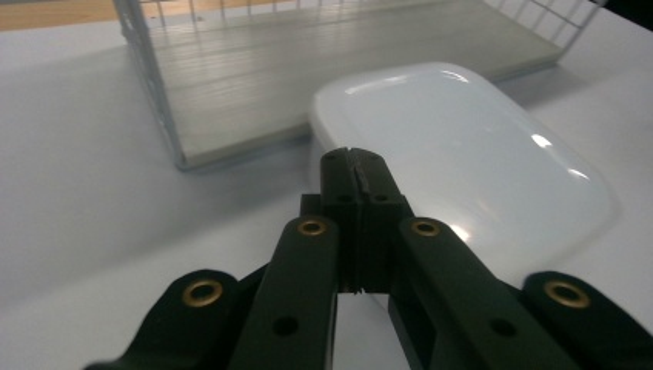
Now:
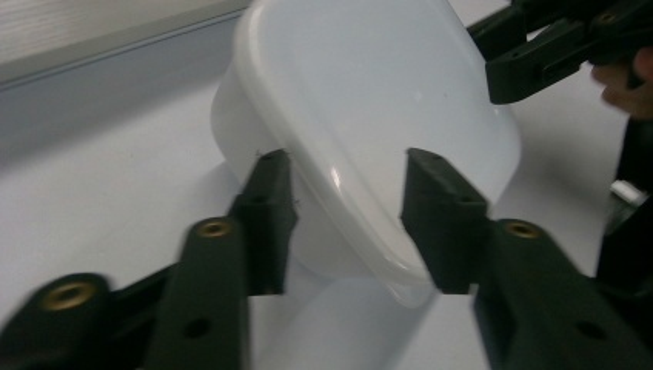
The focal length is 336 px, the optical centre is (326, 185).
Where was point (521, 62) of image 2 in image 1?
moved
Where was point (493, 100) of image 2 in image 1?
moved
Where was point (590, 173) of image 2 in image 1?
out of view
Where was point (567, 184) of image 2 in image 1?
out of view
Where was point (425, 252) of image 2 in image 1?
on the gripper
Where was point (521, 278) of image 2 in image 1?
on the gripper
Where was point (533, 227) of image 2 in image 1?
on the gripper
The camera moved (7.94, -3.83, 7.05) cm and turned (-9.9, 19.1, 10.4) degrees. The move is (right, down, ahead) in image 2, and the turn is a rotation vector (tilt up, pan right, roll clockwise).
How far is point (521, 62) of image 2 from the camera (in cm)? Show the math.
Same point in image 1: it moved, so can't triangulate
Depth by eye ~ 14.5 cm
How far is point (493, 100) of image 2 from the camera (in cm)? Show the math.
Same point in image 1: it moved, so can't triangulate
Depth by eye ~ 16.4 cm
